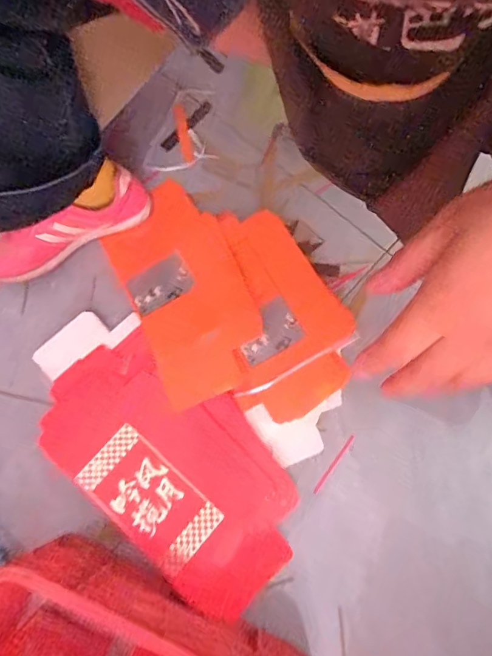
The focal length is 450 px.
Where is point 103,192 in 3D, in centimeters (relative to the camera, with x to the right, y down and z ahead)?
(-18.1, -17.1, 57.3)

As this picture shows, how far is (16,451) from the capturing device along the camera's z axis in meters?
0.577

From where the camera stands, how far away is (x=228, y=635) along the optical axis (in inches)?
19.05

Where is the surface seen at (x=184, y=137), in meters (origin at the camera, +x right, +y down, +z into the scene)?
(-0.092, -0.288, 0.684)

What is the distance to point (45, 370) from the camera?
0.589 metres

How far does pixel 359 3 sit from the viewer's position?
30.5 centimetres

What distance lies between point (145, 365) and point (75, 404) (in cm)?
9.5

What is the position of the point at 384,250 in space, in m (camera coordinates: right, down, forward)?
(0.191, -0.107, 0.624)

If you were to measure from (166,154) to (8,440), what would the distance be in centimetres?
45.8

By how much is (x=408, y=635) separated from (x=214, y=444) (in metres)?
0.308

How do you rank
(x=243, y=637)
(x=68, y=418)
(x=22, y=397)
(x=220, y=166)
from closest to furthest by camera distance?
(x=243, y=637) → (x=68, y=418) → (x=22, y=397) → (x=220, y=166)

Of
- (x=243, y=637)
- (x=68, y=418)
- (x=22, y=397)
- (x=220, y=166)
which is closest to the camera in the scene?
(x=243, y=637)

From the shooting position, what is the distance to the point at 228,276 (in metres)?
0.593

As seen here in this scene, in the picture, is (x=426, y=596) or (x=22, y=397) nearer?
(x=426, y=596)

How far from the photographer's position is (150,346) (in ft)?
1.890

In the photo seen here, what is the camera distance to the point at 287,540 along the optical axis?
53.8 centimetres

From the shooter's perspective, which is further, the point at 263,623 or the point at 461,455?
the point at 461,455

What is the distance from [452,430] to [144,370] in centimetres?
40.2

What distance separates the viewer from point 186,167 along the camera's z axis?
26.48 inches

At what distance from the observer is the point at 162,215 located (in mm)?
650

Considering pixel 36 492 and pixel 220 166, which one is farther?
pixel 220 166

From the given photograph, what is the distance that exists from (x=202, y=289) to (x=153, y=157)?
240 mm

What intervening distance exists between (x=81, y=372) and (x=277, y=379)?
251 mm
